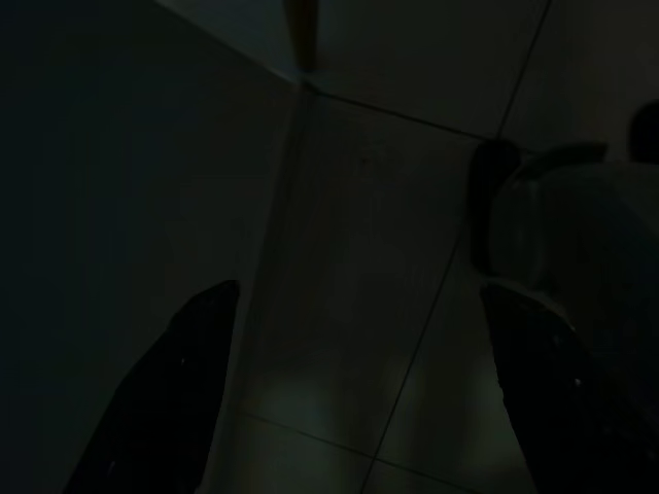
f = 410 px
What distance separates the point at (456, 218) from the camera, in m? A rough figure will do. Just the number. 0.60
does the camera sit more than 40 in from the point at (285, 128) no
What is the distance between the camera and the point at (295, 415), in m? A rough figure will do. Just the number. 0.73
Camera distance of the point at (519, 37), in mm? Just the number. 526
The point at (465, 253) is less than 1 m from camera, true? yes
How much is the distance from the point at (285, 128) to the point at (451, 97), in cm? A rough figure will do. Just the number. 23
